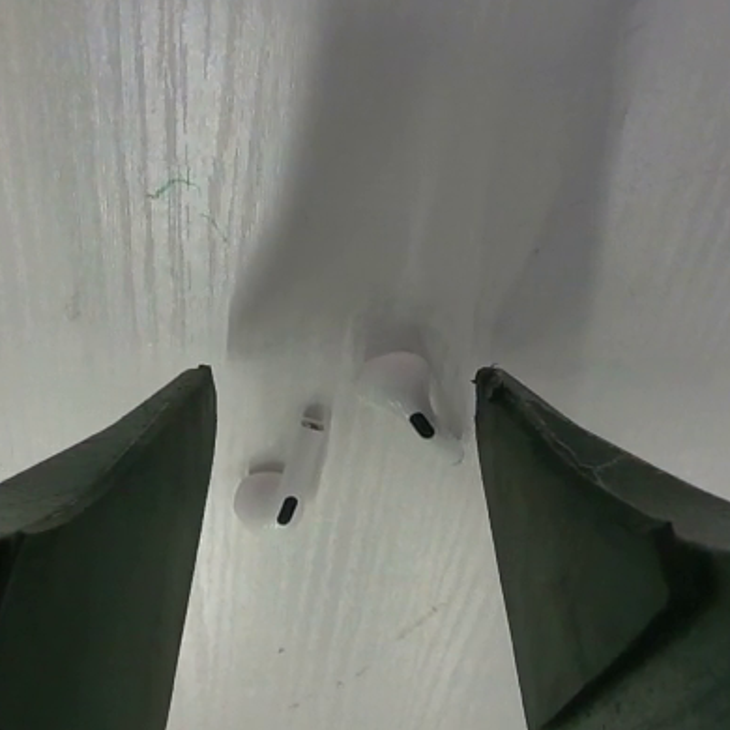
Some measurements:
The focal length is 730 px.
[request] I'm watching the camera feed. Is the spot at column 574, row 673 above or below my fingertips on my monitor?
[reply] below
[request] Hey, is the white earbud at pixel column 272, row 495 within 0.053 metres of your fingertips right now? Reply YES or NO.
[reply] YES
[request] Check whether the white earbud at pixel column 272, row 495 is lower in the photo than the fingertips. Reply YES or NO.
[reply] YES
